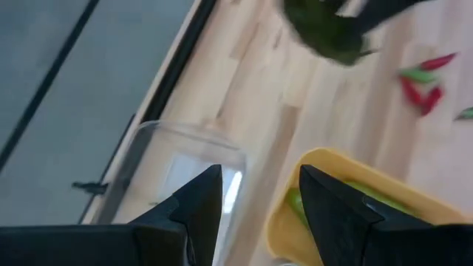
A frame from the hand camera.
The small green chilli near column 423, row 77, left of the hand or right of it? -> I'm going with right.
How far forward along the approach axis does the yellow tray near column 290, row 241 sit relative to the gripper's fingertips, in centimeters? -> 16.5 centimeters in the pointing direction.
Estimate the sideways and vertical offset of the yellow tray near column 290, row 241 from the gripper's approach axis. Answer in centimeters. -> Move the gripper 6.0 centimeters to the right and 19.6 centimeters down.
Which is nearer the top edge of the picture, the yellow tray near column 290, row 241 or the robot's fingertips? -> The robot's fingertips are closer to the top edge than the yellow tray near column 290, row 241.
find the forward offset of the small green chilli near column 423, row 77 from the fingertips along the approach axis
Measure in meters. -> That'd be 0.294 meters.
